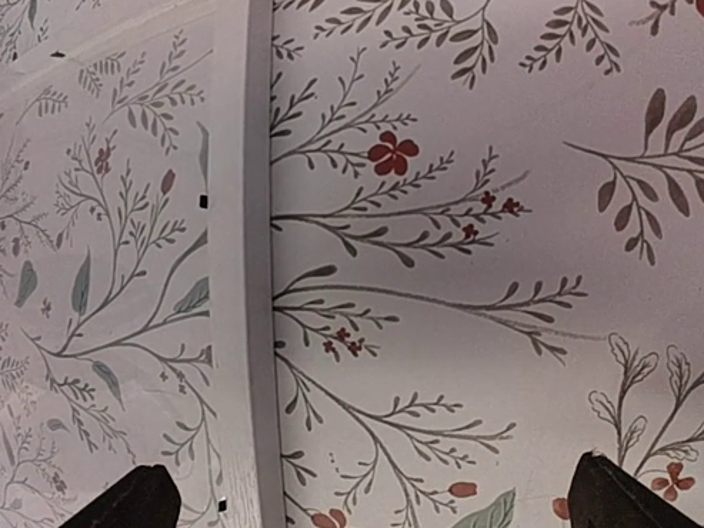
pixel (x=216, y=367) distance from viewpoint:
0.169 meters.
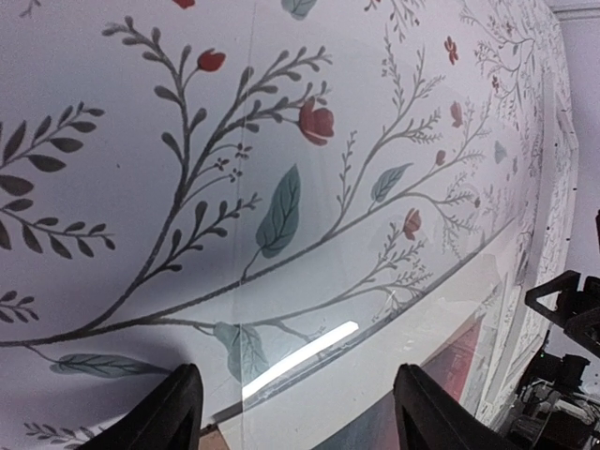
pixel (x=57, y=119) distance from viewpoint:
0.063 meters.
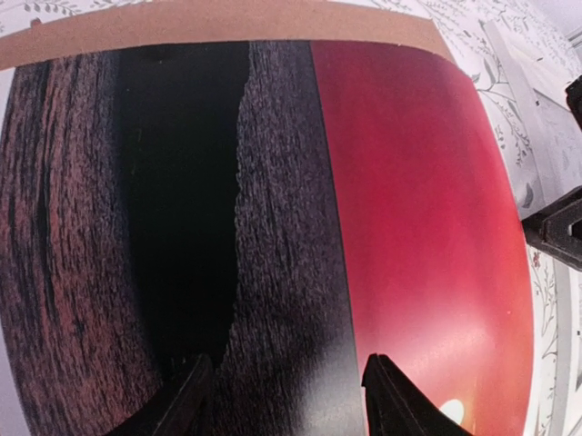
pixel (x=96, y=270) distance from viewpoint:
0.090 meters.
